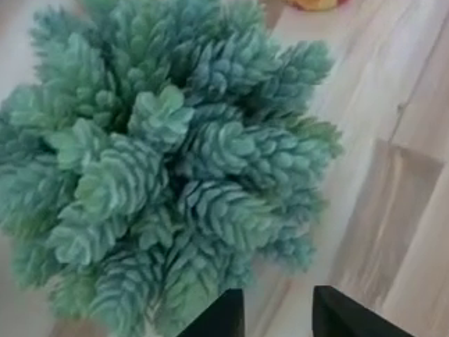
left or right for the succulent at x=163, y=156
Left!
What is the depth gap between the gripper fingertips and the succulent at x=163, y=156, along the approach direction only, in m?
0.054 m along the approach axis.
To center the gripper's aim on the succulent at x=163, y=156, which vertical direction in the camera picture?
Move the hand up.
